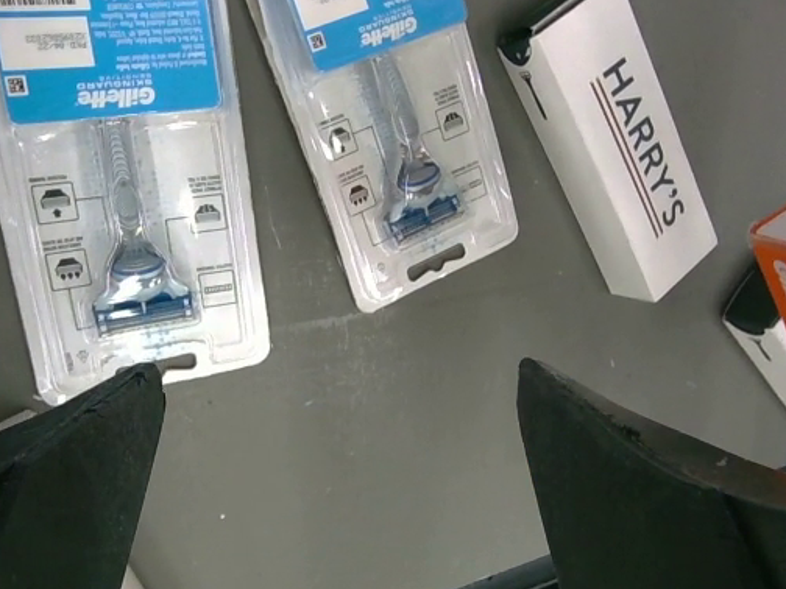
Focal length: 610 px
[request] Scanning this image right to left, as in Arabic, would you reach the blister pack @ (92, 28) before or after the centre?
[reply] after
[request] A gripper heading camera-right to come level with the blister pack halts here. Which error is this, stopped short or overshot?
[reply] overshot
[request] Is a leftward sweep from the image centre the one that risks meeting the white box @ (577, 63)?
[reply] no
